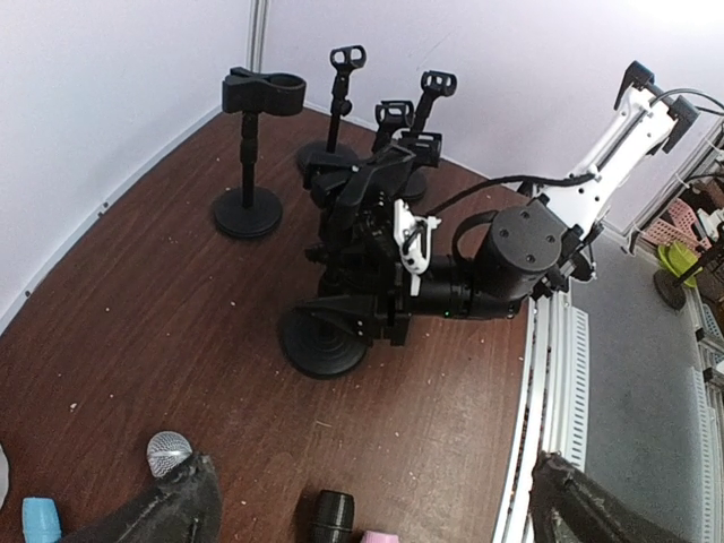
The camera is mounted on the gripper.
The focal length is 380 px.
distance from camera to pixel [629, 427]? 49.9 centimetres
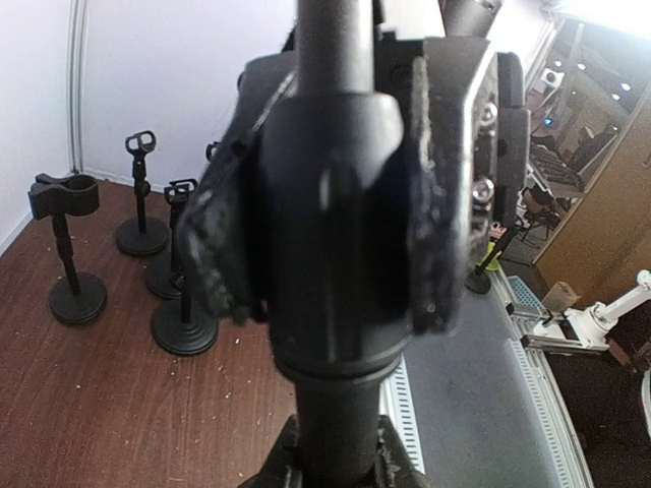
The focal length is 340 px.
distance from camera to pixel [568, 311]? 92.9 centimetres
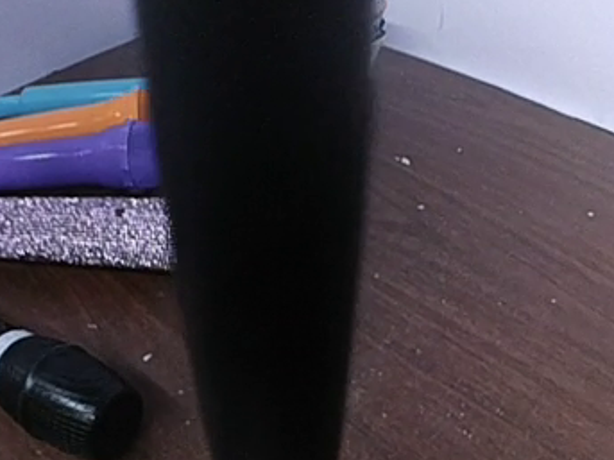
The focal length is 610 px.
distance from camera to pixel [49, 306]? 31.7 centimetres
